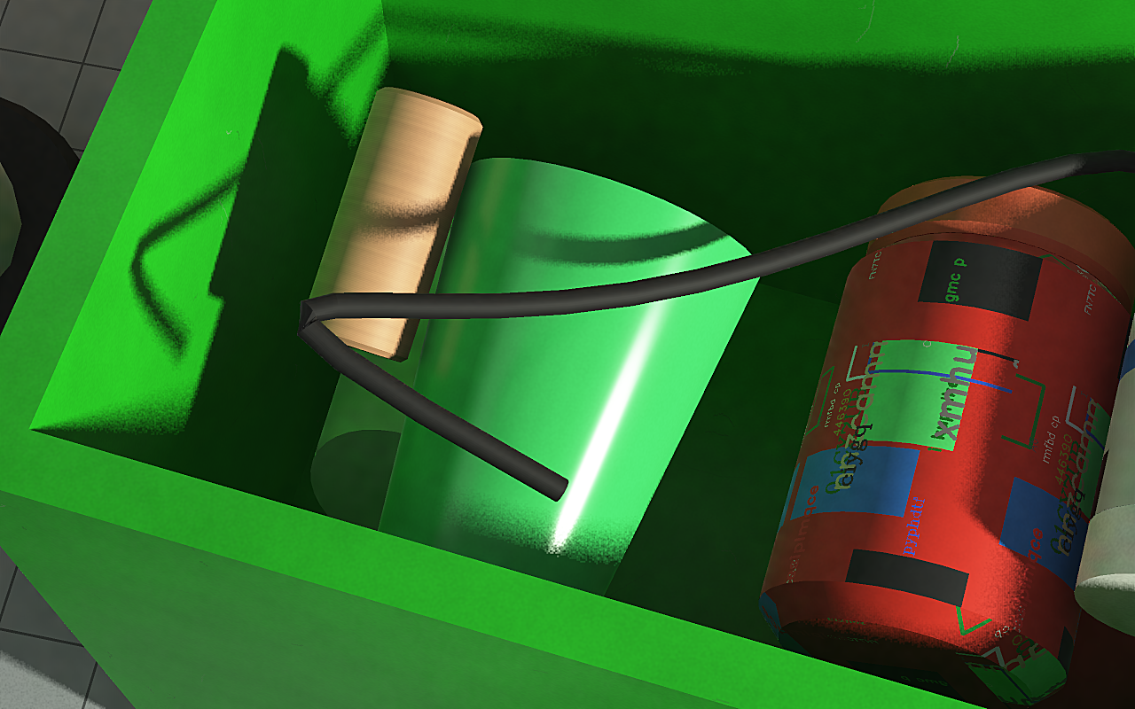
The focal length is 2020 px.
In this image, the depth of the jar seen at [958, 449] is roughly 42.7 cm.
In this image, the depth of pixel [45, 229] is roughly 60.4 cm.
In this image, the depth of the cylinder seen at [396, 212] is roughly 44.3 cm.
In this image, the depth of pixel [601, 60] is roughly 54.1 cm.
In this image, the depth of pixel [792, 430] is roughly 61.2 cm.
